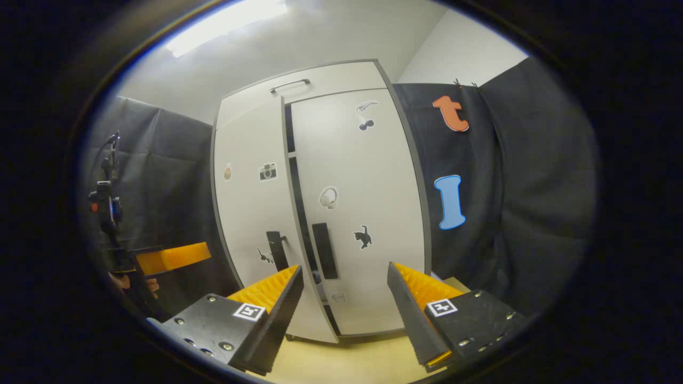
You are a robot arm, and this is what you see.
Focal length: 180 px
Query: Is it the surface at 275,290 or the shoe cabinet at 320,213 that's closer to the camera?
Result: The surface at 275,290.
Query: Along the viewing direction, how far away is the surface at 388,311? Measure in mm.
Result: 363 millimeters.
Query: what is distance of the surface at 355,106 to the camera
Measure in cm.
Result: 36.0 centimeters.
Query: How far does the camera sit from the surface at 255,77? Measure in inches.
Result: 45.4 inches.
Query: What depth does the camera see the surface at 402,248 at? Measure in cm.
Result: 35.2 centimeters.
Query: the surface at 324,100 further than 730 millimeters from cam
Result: No.
